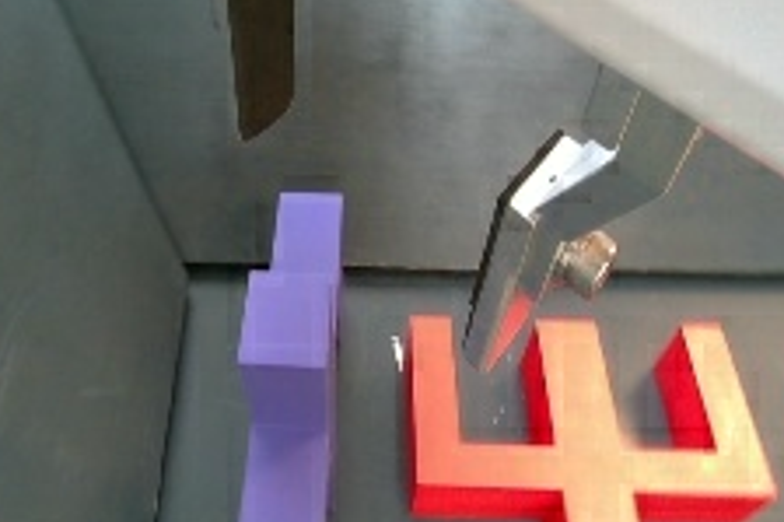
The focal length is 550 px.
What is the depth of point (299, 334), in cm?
18.8
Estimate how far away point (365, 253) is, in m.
0.32
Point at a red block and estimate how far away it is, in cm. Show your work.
Pixel: (593, 492)
Endpoints: (411, 463), (768, 473)
Size in pixels = √((768 − 411)² + (473 − 463)²) = 357 px
Real size ≈ 15.7 cm
Depth = focal length × real size / size in pixels = 550 × 15.7 / 357 = 24.2 cm
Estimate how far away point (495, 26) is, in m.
0.30
